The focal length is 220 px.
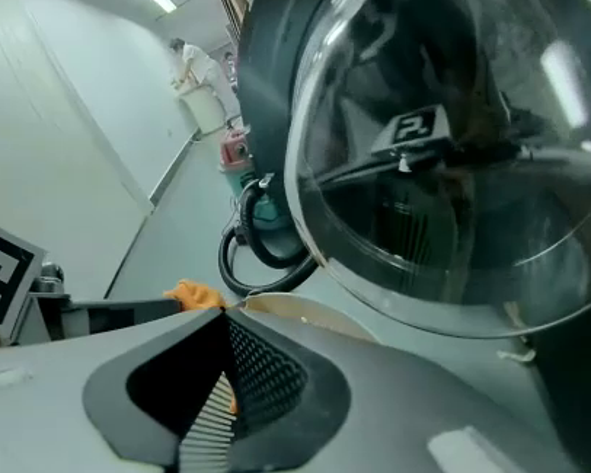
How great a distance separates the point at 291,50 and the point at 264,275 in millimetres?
685

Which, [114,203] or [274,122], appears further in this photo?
[114,203]

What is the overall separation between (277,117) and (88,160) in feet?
4.652

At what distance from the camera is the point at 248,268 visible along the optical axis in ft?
2.619

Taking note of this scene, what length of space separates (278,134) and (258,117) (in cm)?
3.1

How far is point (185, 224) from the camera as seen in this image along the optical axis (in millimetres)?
1180

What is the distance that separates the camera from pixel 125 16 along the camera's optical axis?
1.456 meters

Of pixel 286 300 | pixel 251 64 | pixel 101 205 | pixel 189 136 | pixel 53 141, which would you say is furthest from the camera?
pixel 189 136

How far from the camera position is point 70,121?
0.741 metres

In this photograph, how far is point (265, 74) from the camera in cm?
17.7

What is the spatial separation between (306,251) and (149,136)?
6.394 feet

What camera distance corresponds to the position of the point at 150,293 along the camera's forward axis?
83.7 cm

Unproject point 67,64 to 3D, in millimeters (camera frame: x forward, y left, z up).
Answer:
(675, 1478, 1167)

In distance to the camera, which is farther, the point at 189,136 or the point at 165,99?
the point at 189,136

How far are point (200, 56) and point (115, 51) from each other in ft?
4.790

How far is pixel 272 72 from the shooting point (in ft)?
0.562

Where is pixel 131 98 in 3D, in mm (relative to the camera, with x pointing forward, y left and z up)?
(1458, 1522, 1341)

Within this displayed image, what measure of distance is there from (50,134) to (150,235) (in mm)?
869

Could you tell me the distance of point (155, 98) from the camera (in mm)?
1920

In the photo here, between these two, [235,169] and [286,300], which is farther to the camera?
[235,169]

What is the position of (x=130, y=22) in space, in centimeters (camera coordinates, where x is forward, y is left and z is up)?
(155.8, 205.4, 294.7)

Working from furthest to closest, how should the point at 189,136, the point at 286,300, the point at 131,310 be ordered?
the point at 189,136 → the point at 286,300 → the point at 131,310

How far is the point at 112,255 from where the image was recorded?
984 mm
